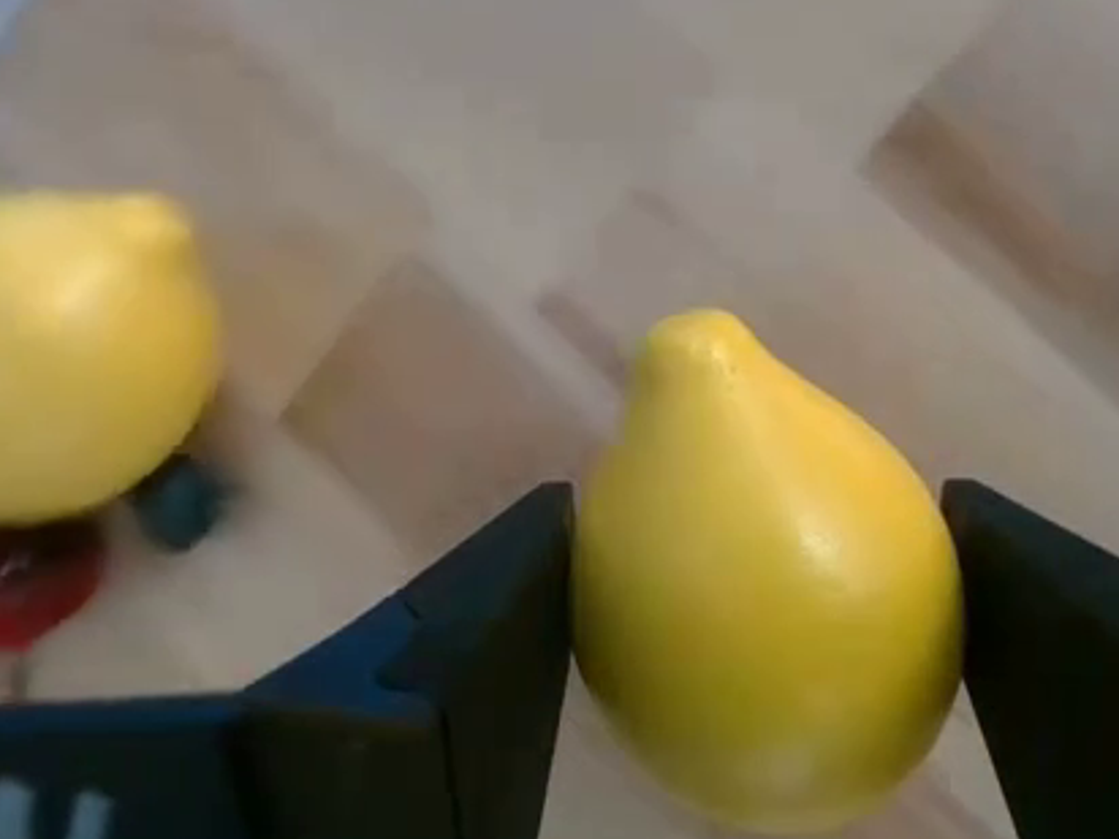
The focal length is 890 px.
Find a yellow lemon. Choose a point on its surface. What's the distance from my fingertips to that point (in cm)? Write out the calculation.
Where the fingertips would meet: at (767, 523), depth ≈ 10.9 cm
Yellow lemon: at (767, 609), depth ≈ 8.2 cm
Forward = object depth - fingertip depth = 8.2 - 10.9 = -2.7 cm
Right of the fingertips ≈ -0.3 cm
Down from the fingertips ≈ 0.3 cm
Straight-line distance = √(forward² + right² + down²) = √((-2.7)² + (-0.3)² + 0.3²) = 2.7 cm
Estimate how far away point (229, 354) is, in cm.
14.9
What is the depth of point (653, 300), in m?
0.135
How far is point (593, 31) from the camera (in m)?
0.133
